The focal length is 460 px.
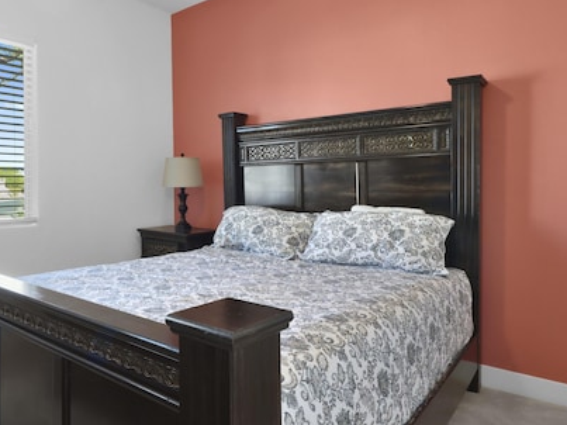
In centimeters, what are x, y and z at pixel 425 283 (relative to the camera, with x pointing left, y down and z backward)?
(-66, 33, -220)

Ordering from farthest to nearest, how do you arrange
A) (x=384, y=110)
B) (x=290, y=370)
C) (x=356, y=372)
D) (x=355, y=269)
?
(x=384, y=110) > (x=355, y=269) > (x=356, y=372) > (x=290, y=370)

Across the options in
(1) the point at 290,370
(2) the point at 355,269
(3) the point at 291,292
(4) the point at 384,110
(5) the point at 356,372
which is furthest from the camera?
(4) the point at 384,110

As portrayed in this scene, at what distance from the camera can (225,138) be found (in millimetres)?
3710

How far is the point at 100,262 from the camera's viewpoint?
3684 millimetres

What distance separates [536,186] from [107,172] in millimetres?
3046

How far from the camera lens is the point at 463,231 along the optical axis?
2680 millimetres

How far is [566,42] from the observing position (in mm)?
2465

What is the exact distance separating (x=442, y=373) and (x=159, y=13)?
3740mm

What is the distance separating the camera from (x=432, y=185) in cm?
281

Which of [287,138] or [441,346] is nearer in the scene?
[441,346]

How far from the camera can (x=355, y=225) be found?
266 cm

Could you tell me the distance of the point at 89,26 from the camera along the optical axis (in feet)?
11.7

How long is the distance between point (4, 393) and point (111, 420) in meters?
0.69

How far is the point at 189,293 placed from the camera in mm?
1904

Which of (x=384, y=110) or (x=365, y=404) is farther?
(x=384, y=110)

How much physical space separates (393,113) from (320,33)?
91 cm

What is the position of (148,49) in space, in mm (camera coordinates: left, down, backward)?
(1213, -1455, -4059)

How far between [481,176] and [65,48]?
10.0 ft

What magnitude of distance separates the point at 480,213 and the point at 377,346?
59.1 inches

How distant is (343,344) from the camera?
1357mm

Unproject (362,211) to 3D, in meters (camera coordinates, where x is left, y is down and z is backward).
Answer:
(-0.46, 0.00, -2.77)

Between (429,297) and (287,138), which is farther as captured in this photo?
(287,138)
